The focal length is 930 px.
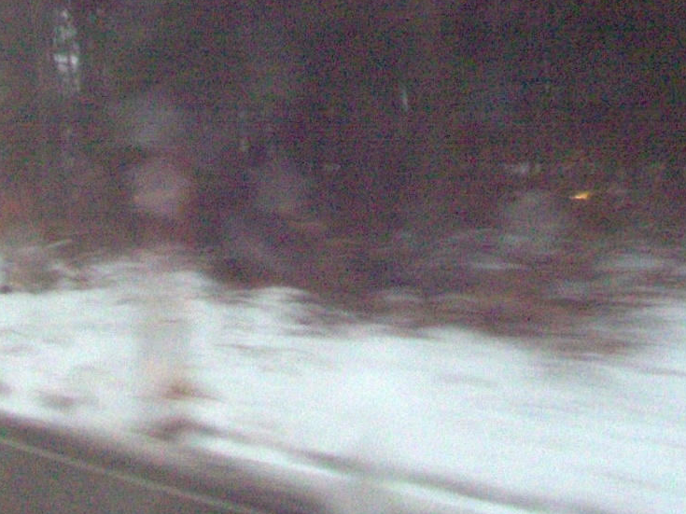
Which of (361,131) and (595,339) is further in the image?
(361,131)

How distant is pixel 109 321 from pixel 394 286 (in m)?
4.02

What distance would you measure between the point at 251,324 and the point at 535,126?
361 cm

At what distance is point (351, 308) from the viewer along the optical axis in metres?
10.8

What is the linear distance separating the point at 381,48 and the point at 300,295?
3.83m

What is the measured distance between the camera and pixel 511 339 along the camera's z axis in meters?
8.72

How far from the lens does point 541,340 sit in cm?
861

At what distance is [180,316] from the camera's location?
1085 centimetres

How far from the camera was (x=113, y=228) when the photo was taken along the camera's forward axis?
57.6 feet

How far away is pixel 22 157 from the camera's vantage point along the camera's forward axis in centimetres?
2338

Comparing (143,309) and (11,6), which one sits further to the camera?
(11,6)

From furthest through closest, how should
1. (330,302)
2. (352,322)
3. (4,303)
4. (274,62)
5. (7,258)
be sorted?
(7,258) → (274,62) → (4,303) → (330,302) → (352,322)

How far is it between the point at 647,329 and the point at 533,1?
1679 cm

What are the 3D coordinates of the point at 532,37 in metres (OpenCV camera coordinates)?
(4.56, -5.25, 23.32)

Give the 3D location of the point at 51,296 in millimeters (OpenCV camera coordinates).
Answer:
(-4271, 579, 13302)

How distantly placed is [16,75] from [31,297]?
9.27 m

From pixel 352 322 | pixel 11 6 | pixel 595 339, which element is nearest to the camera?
pixel 595 339

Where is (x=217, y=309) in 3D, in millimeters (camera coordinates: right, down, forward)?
(-1500, 602, 10943)

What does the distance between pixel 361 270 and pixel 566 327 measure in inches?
203

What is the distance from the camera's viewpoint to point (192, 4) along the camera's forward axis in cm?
1358

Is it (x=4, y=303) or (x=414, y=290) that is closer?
(x=414, y=290)

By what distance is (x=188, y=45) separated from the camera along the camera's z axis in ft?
45.2

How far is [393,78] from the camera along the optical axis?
43.6 ft
